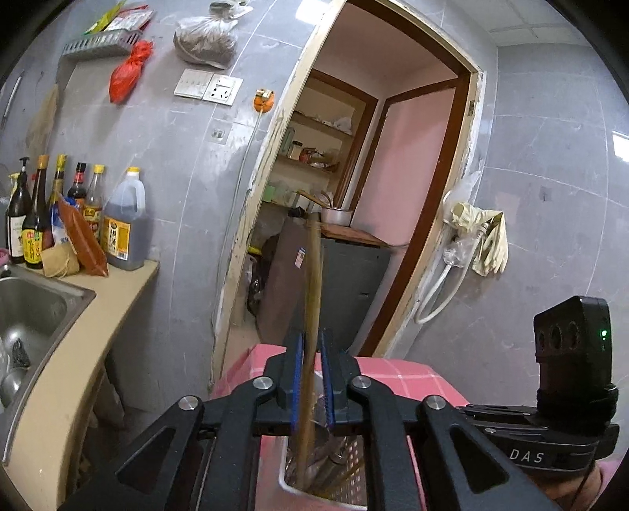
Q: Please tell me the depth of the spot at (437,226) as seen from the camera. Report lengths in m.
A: 0.86 m
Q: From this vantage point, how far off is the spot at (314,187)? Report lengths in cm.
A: 199 cm
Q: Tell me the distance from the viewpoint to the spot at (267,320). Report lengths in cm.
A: 153 cm
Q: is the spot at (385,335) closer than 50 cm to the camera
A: Nope
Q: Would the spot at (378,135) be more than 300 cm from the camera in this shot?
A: Nope
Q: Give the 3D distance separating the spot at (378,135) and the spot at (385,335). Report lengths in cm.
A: 154 cm
